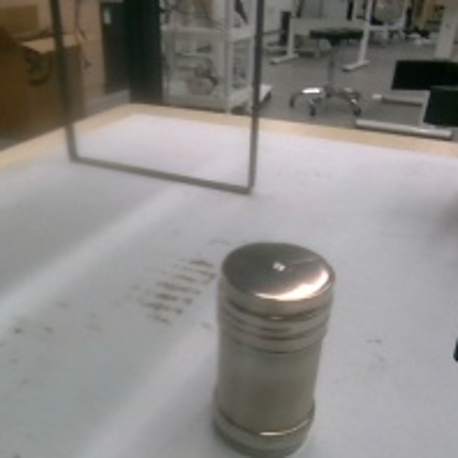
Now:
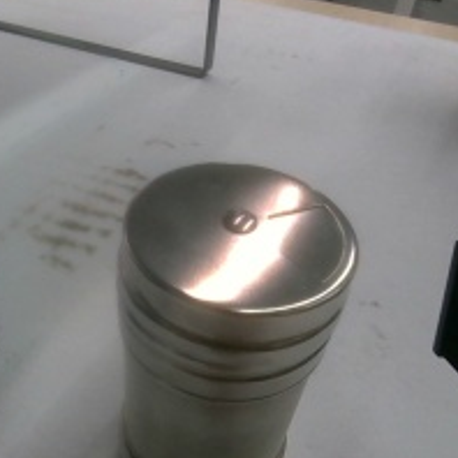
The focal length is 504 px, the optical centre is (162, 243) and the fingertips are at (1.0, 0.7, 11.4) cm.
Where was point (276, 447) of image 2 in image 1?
[308, 402]
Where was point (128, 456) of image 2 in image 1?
[220, 417]
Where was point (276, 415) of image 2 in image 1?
[303, 368]
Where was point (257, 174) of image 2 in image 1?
[285, 245]
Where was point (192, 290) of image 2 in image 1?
[257, 293]
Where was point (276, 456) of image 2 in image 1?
[308, 412]
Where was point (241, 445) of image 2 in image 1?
[286, 388]
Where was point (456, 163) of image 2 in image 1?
[444, 247]
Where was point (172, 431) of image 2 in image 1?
[249, 380]
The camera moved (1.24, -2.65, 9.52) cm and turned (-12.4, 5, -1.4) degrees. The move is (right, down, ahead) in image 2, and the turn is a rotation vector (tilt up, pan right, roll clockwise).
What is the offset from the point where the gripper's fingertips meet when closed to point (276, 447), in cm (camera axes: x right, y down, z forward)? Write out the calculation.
In image 1: (308, 402)
Lens distortion: small
With the camera's turn undone = (308, 402) rotated by (12.4, -5, 1.4) degrees = (254, 289)
Parallax in y = 289 − 447 = -158 px
Pixels from centre = 289 − 243 = 46 px
Depth = (focal length × move down − pixels from centre × move ahead) / parallax = (504 × (-2.65) − 46 × 9.52) / (-158) = (-1335.6 − 437.92) / (-158) = -1773.52 / (-158) = 11.2 cm
Right of the camera = (x − centre x) × depth / focal length = (276 − 162) × 11.2 / 504 = 2.5 cm
Down from the camera = (y − centre y) × depth / focal length = (447 − 243) × 11.2 / 504 = 4.5 cm
Offset = (right, down, depth) − fingertips = (2.5, 4.5, 11.2) − (1.0, 0.7, 11.4) = (1.5, 3.8, -0.2) cm
Between the fingers? no
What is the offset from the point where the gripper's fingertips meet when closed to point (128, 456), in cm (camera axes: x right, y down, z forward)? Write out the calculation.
In image 1: (220, 417)
Lens distortion: small
With the camera's turn undone = (220, 417) rotated by (12.4, -5, 1.4) degrees = (171, 302)
Parallax in y = 302 − 456 = -154 px
Pixels from centre = 302 − 243 = 59 px
Depth = (focal length × move down − pixels from centre × move ahead) / parallax = (504 × (-2.65) − 59 × 9.52) / (-154) = (-1335.6 − 561.68) / (-154) = -1897.28 / (-154) = 12.3 cm
Right of the camera = (x − centre x) × depth / focal length = (128 − 162) × 12.3 / 504 = -0.8 cm
Down from the camera = (y − centre y) × depth / focal length = (456 − 243) × 12.3 / 504 = 5.2 cm
Offset = (right, down, depth) − fingertips = (-0.8, 5.2, 12.3) − (1.0, 0.7, 11.4) = (-1.8, 4.5, 0.9) cm
Between the fingers? no
